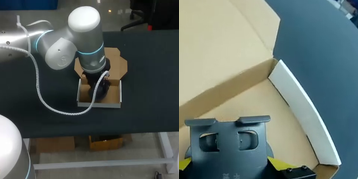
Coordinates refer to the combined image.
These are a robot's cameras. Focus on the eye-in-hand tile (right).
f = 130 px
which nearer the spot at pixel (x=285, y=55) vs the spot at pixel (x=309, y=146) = spot at pixel (x=309, y=146)
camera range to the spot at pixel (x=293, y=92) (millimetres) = 157
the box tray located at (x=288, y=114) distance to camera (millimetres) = 171
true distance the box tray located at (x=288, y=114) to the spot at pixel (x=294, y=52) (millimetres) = 108
